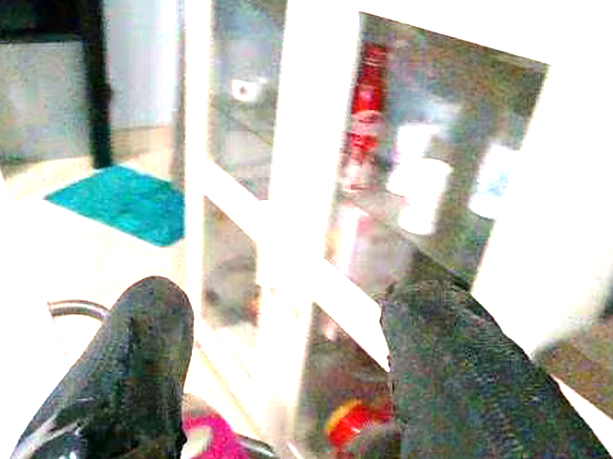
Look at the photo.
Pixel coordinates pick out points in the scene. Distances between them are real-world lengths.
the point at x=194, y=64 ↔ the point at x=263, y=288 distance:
15.1 inches
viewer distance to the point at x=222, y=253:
42.4 inches
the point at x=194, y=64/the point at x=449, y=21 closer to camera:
the point at x=449, y=21
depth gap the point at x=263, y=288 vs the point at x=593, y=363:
16.7 inches
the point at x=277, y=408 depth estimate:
37.4 inches
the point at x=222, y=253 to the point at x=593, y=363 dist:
28.2 inches
